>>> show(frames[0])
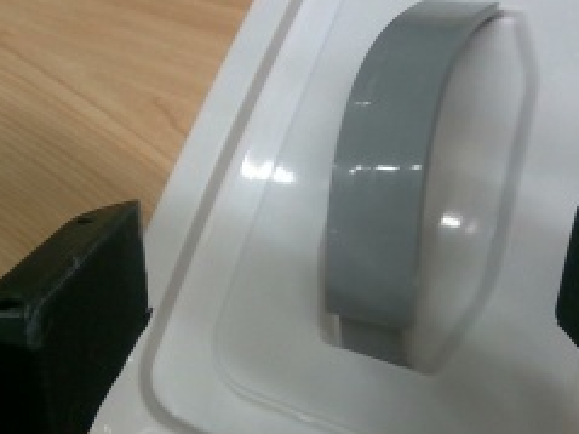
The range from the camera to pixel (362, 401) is 15.1 centimetres.
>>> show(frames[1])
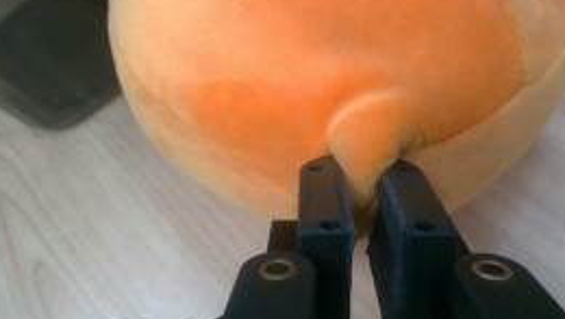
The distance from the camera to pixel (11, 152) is 24.6 centimetres.
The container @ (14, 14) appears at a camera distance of 19.4 centimetres.
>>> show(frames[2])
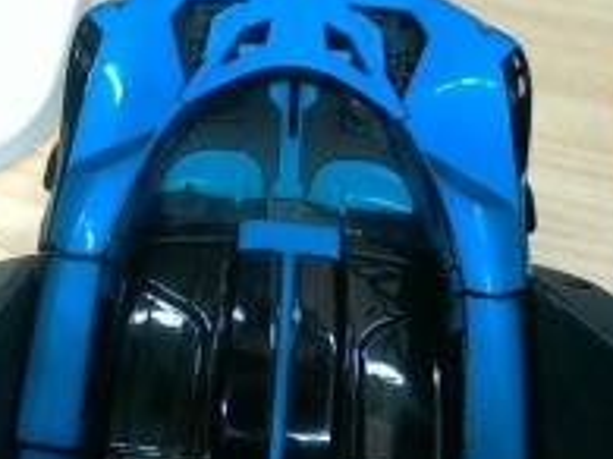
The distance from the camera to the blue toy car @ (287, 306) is 8.3 centimetres.
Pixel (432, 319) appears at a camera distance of 8.9 centimetres.
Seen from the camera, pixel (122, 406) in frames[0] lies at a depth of 16.1 centimetres.
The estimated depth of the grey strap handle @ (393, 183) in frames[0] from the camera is 12.6 centimetres.
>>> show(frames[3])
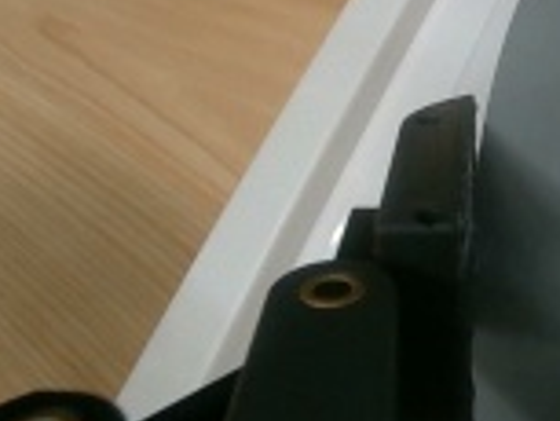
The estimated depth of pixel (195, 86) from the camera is 23.7 centimetres.
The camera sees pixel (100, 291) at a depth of 22.1 centimetres.
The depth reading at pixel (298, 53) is 22.3 centimetres.
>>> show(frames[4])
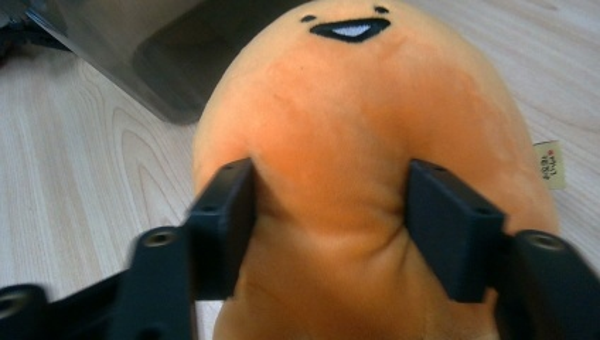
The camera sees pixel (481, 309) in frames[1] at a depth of 6.2 centimetres.
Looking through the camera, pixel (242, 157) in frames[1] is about 13.2 centimetres away.
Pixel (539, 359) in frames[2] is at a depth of 8.9 centimetres.
